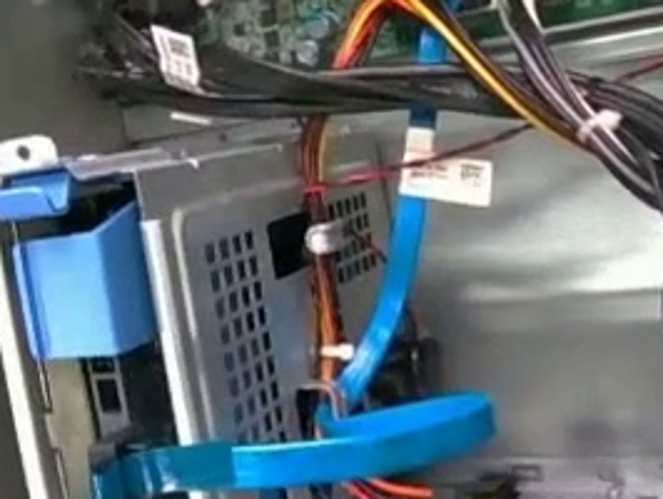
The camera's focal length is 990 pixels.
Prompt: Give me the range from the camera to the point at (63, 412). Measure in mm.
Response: 222 millimetres

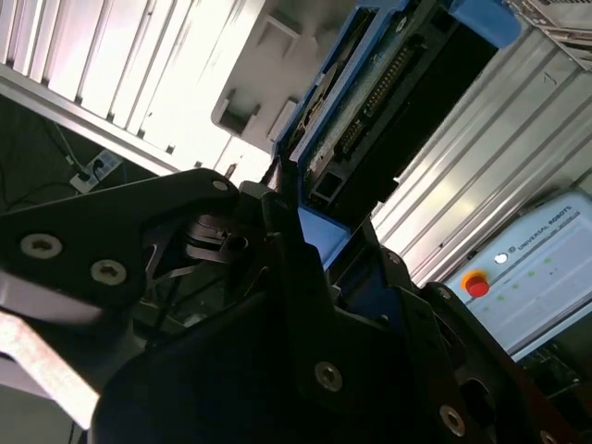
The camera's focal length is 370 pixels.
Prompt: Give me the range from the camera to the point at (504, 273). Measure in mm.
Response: 519 millimetres

